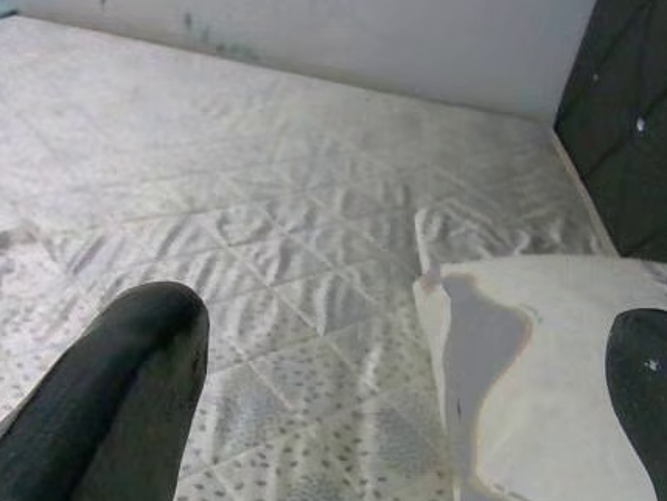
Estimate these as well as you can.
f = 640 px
Query: Tell me which of the point at (48, 221) and the point at (209, 25) sits nearer to the lens.
Result: the point at (48, 221)
Query: Distance from the point at (78, 364) to the point at (48, 221) (centimeters)? Roughly is fine.
Result: 77 cm
Query: Looking at this photo, what's the depth of the point at (104, 461) (centimeters)? Roughly is fine.
Result: 7 cm
